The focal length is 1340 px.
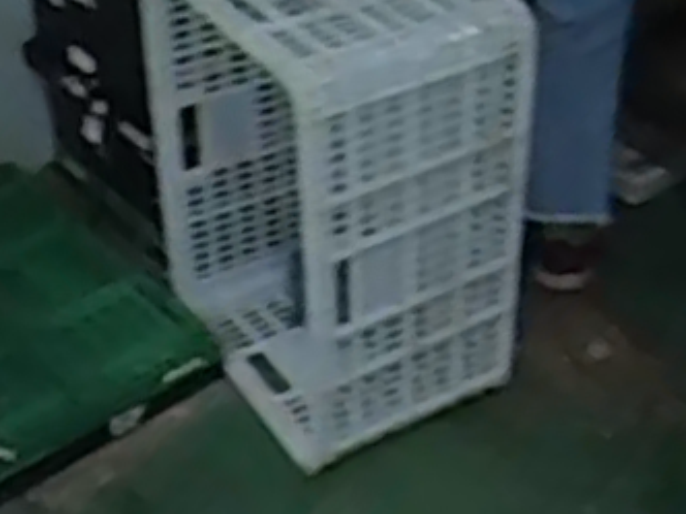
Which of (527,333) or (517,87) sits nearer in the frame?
(517,87)

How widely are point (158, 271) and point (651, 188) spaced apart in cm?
85.1

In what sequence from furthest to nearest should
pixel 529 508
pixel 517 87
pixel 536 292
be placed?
pixel 536 292 > pixel 529 508 > pixel 517 87

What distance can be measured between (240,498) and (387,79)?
0.645m

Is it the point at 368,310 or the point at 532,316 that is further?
the point at 532,316

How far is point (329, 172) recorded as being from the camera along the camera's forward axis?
156.1 cm

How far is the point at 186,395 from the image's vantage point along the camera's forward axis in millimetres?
2019

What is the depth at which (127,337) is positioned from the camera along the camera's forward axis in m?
2.019

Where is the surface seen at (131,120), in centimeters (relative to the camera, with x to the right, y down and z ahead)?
(-33.5, -21.6, 210.1)

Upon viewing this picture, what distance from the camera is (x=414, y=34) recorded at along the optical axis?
5.187ft

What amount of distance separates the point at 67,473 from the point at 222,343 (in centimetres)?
31.1

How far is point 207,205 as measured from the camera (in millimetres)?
2089

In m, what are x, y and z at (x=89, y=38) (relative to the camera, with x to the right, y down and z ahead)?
(-0.400, -0.346, 2.091)

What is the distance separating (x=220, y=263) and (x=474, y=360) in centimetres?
44.2

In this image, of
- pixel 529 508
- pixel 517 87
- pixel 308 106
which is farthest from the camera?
pixel 529 508

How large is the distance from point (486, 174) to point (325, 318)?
290mm

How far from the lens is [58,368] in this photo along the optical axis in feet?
6.567

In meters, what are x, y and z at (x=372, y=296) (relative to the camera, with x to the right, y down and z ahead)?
(0.039, 0.051, 1.764)

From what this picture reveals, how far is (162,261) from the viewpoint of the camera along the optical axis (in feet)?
7.334

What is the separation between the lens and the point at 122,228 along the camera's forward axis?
2.283 metres

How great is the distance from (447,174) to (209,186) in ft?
1.533

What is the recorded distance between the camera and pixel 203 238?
212.8 cm

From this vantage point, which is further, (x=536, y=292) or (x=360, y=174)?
(x=536, y=292)
